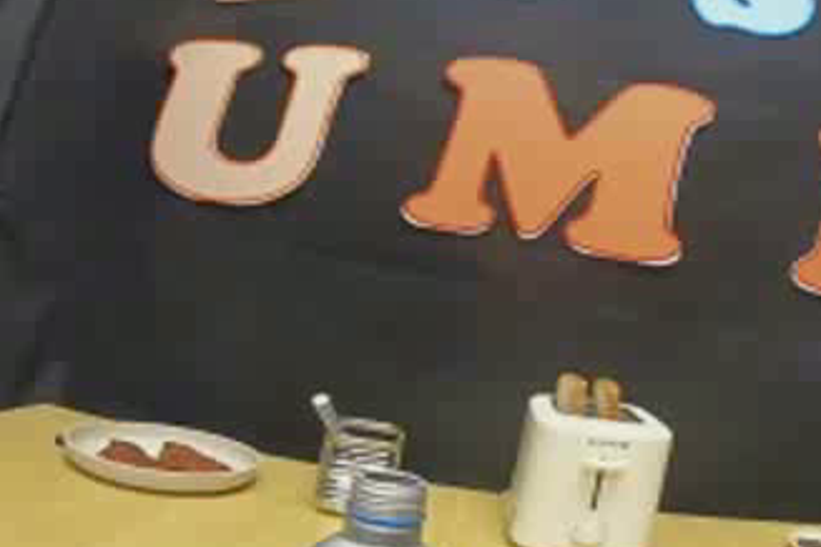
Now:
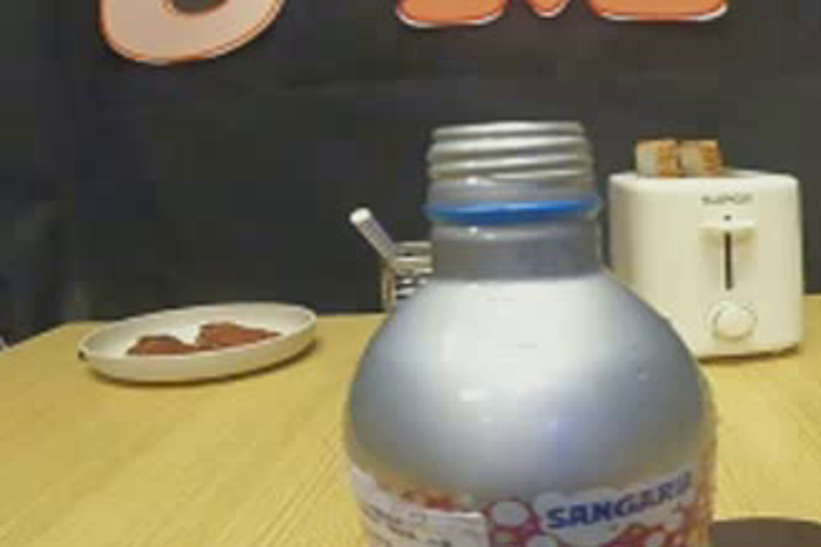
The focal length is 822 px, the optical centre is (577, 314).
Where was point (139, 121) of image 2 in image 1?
[158, 241]
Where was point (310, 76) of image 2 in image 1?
[313, 244]
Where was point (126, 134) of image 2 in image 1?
[144, 250]
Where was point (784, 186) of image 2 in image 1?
[661, 438]
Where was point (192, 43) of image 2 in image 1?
[223, 188]
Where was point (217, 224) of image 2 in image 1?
[202, 346]
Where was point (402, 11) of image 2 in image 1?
[406, 208]
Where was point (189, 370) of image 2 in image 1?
[145, 480]
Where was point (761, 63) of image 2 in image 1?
[698, 311]
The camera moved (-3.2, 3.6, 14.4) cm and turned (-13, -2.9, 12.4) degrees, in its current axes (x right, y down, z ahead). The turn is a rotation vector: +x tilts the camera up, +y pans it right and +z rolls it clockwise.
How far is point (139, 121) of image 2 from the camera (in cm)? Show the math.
In image 1: (158, 241)
Lens distortion: too large to triangulate
Estimated depth ≈ 83.3 cm
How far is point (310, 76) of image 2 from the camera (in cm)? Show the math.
In image 1: (313, 244)
Lens distortion: too large to triangulate
Estimated depth ≈ 81.9 cm
